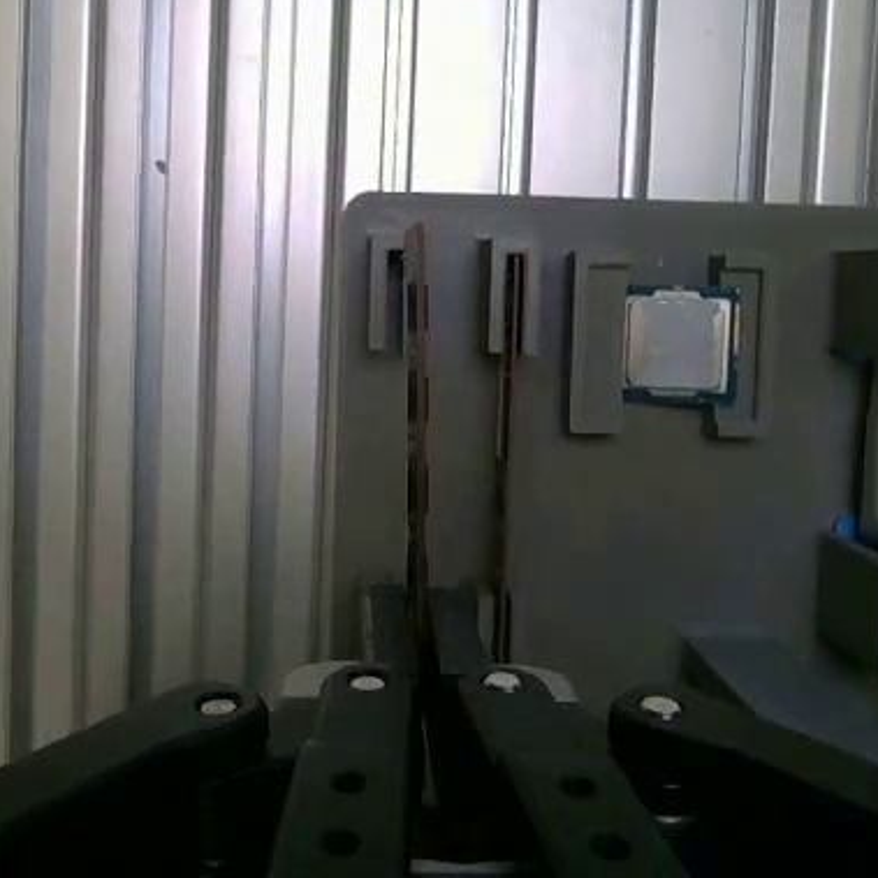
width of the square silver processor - 32 mm
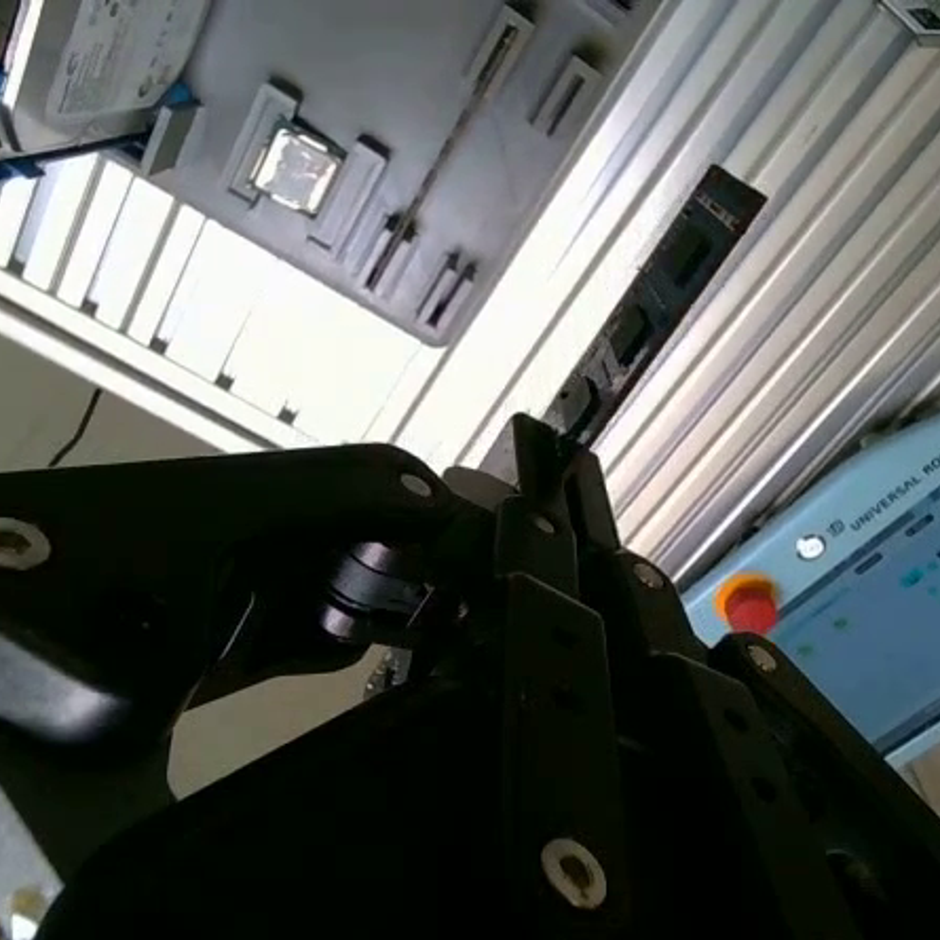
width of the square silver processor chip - 32 mm
